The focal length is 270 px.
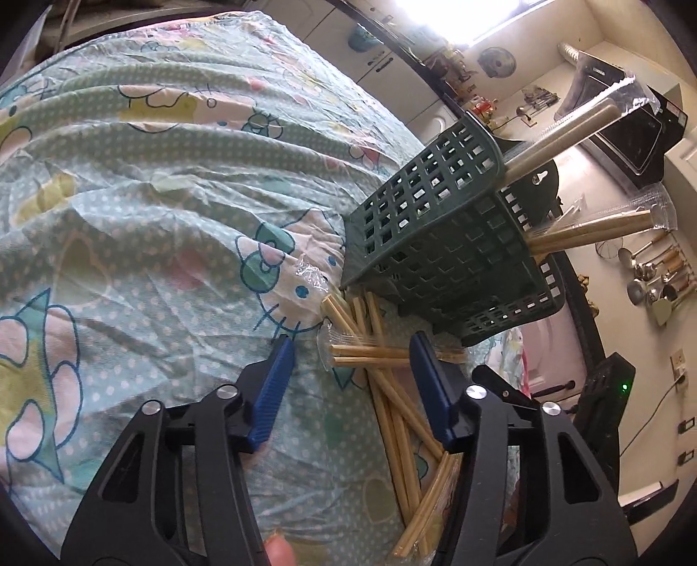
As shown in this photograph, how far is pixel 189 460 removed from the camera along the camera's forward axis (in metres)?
0.07

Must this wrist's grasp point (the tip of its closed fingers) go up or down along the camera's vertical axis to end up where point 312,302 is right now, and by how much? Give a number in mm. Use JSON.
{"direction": "up", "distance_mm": 22}

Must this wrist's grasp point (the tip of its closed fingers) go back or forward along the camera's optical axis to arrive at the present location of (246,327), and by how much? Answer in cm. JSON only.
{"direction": "back", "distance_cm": 2.1}

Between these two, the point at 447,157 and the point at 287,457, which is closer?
the point at 287,457

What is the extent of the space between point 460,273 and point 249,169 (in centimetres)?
14.8

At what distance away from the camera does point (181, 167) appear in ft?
0.38

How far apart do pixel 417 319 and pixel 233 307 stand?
0.15 meters

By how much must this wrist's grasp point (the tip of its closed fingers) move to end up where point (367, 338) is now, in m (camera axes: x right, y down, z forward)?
(0.011, 0.001, 0.024)

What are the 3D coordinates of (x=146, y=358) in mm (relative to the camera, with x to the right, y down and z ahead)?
(-73, 29, 74)

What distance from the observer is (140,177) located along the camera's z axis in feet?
0.32

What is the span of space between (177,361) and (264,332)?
42 millimetres

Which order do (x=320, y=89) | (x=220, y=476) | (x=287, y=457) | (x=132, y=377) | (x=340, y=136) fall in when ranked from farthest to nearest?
(x=320, y=89) > (x=340, y=136) > (x=287, y=457) > (x=132, y=377) > (x=220, y=476)

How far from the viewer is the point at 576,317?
43.4 centimetres

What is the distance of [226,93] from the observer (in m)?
0.16

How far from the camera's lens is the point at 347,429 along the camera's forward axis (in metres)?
0.12

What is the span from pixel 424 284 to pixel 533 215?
134 millimetres

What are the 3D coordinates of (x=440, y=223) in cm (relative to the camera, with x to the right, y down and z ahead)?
(4.6, -2.7, 12.5)

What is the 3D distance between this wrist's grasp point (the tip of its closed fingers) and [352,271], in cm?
5.2

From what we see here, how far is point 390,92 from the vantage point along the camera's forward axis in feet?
4.17

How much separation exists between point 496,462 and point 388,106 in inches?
66.50

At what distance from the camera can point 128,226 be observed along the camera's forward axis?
0.08 metres

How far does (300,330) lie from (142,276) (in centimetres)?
7.8

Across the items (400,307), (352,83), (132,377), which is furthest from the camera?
(352,83)

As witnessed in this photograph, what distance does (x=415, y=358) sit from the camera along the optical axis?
0.361 ft

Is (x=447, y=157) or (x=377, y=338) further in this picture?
(x=377, y=338)

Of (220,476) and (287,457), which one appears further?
(287,457)

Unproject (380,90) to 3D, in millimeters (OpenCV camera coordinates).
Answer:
(184, -1072, 1267)
